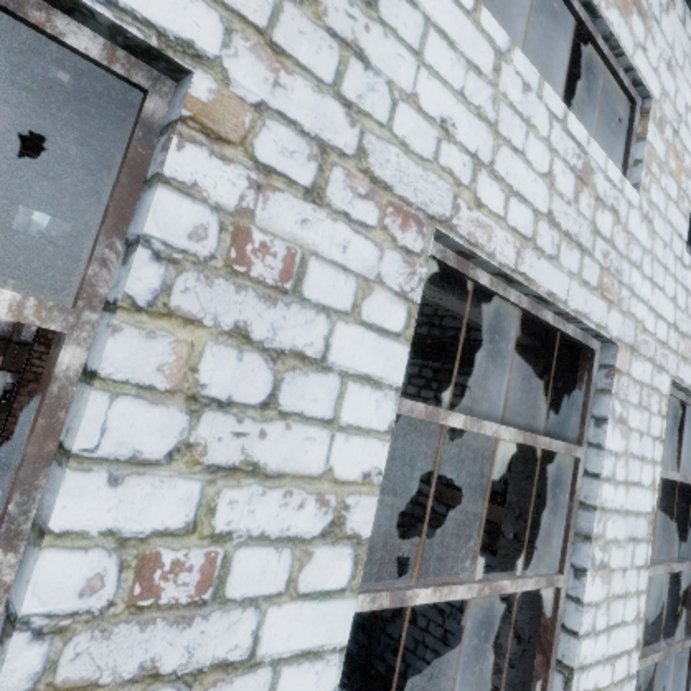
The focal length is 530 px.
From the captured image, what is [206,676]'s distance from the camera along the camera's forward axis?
223 cm

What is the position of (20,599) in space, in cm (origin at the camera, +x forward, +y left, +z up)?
(173, 104, -80)

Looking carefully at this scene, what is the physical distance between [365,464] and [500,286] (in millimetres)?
1767

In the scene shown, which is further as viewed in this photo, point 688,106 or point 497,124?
point 688,106

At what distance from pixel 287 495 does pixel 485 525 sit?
31.8ft

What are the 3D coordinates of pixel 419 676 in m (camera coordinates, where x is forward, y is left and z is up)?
(11.53, -1.41, -6.47)

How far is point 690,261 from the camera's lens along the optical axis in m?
6.41

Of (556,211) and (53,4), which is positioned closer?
(53,4)

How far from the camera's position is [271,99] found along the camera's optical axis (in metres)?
2.11

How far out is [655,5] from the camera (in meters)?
5.13

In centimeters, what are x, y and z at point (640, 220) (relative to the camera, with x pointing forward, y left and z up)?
(521, -285, 124)

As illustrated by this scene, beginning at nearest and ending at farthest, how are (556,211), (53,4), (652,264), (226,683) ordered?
1. (53,4)
2. (226,683)
3. (556,211)
4. (652,264)

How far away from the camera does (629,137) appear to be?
520 cm

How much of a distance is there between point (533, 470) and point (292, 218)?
4669 millimetres

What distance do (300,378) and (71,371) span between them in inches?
37.6

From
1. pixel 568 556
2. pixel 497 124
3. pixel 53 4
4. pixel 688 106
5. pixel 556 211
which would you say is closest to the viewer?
pixel 53 4

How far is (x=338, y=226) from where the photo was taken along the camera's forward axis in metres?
2.46

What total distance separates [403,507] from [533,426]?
714 centimetres

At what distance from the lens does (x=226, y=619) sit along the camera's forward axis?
89.4 inches

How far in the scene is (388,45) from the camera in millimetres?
2566

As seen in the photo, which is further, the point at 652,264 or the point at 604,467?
the point at 652,264

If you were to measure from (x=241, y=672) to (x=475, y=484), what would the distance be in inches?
385

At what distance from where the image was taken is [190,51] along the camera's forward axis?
184cm
